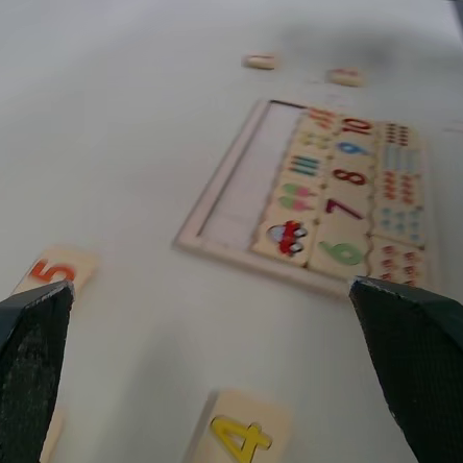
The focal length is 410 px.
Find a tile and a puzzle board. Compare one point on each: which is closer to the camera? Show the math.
Tile: pixel (240, 440), depth ≈ 14.1 cm
Puzzle board: pixel (314, 202), depth ≈ 23.6 cm
Compare the depths: 14.1 < 23.6
Closer: tile
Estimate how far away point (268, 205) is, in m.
0.234
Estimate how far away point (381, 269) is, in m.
0.203
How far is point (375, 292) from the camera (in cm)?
9.1
